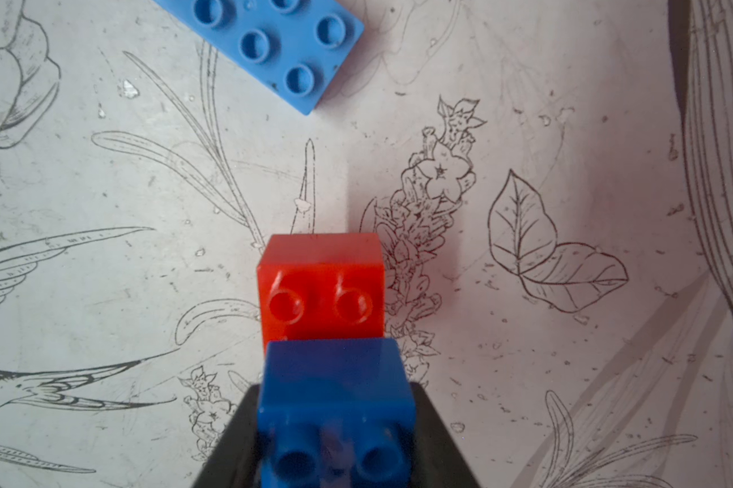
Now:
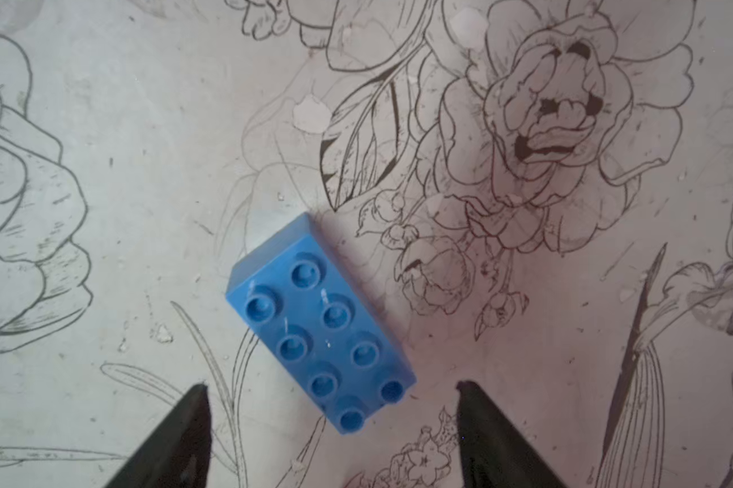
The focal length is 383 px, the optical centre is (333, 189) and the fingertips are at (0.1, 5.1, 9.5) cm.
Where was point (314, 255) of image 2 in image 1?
out of view
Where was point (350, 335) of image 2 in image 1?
out of view
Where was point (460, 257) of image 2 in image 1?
out of view
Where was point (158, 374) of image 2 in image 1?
[140, 133]
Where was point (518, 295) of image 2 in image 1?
out of view
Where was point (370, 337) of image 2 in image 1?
out of view
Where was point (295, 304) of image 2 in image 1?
out of view
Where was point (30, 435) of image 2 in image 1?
[63, 221]
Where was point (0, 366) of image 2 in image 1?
[18, 158]
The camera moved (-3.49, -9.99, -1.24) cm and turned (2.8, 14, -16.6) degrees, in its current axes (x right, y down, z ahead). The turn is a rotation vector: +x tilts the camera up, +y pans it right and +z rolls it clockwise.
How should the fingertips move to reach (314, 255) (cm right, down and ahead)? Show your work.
Same point in image 1: out of view, so can't triangulate
Depth by eye ~ 11.4 cm
Right of the camera ~ -0.6 cm
Down from the camera ~ 1.8 cm
From the fingertips = (right, down, depth) - fingertips = (-0.6, 1.8, 11.4) - (0.1, 5.1, 9.5) = (-0.7, -3.3, 1.9) cm
Between the fingers? no
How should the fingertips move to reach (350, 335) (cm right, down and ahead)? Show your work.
Same point in image 1: out of view, so can't triangulate
Depth by eye ~ 12.2 cm
Right of the camera ~ 0.6 cm
Down from the camera ~ 4.3 cm
From the fingertips = (right, down, depth) - fingertips = (0.6, 4.3, 12.2) - (0.1, 5.1, 9.5) = (0.5, -0.8, 2.7) cm
Between the fingers? no
